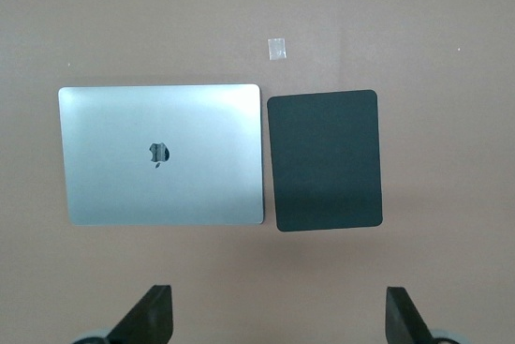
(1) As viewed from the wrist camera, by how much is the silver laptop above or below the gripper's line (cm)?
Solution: 3.4 up
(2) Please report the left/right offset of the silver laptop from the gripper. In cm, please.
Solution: 21.0 to the left
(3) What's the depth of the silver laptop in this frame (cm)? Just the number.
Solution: 54.6
